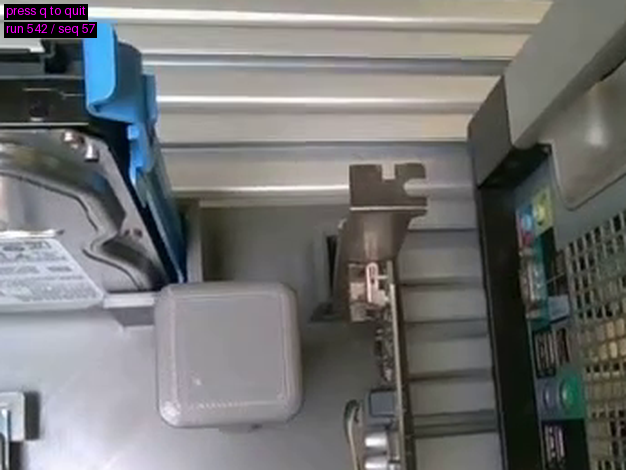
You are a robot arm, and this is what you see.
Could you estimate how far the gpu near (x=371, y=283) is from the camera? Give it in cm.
20.8 centimetres
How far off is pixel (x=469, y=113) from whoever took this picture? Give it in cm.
32.2 centimetres
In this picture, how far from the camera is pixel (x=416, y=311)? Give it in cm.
29.4 centimetres
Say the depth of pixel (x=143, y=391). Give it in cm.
27.4 centimetres
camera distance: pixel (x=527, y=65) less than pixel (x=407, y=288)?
Yes
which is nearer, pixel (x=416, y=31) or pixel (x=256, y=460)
Pixel (x=256, y=460)
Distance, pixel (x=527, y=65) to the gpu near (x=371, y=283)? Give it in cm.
9.6 centimetres
